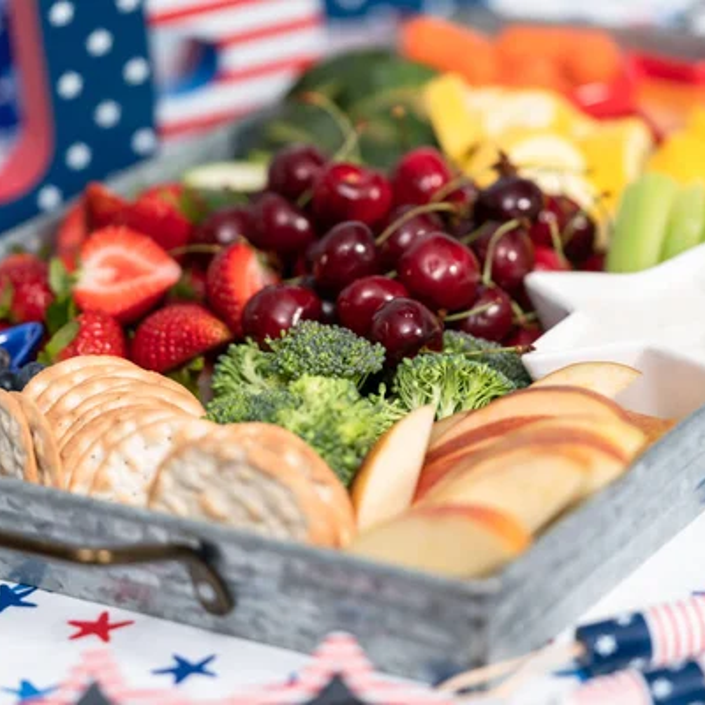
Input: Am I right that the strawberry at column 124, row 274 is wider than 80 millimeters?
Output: no
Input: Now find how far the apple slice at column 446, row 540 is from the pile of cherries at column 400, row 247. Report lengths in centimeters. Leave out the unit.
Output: 20.5
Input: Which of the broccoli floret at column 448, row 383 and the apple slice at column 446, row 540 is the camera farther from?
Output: broccoli floret
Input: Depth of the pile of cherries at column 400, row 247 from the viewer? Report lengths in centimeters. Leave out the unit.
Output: 78.6
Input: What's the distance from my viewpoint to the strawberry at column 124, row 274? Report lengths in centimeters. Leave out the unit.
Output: 80.8
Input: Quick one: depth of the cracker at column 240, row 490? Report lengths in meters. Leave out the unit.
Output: 0.627
